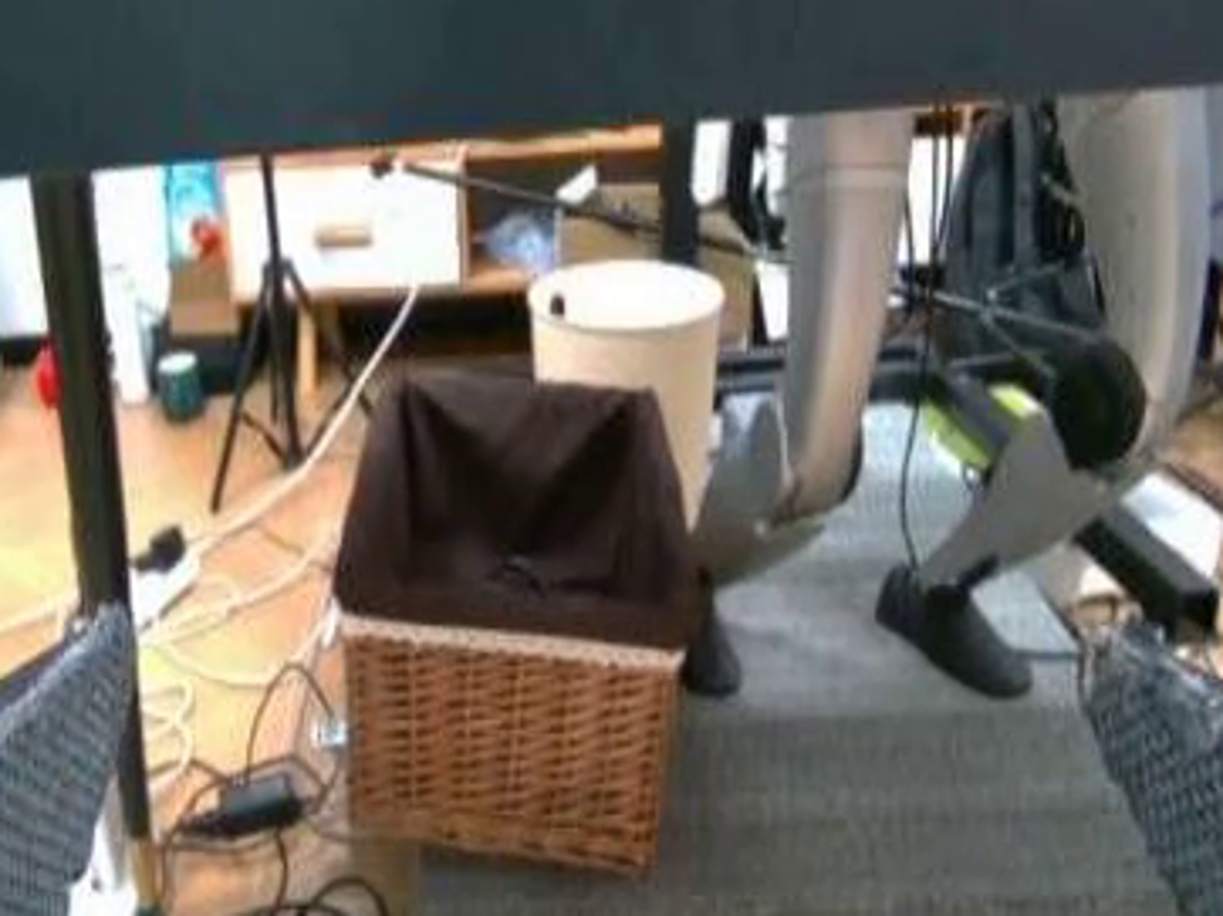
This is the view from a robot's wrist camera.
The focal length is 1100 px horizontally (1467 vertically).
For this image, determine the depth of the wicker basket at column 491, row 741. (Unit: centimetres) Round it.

~101 cm.

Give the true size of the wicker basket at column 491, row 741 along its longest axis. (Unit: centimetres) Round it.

~29 cm.

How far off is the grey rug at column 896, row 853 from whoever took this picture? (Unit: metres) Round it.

~1.06 m.

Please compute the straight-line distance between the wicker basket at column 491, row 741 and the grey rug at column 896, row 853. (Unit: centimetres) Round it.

~40 cm.

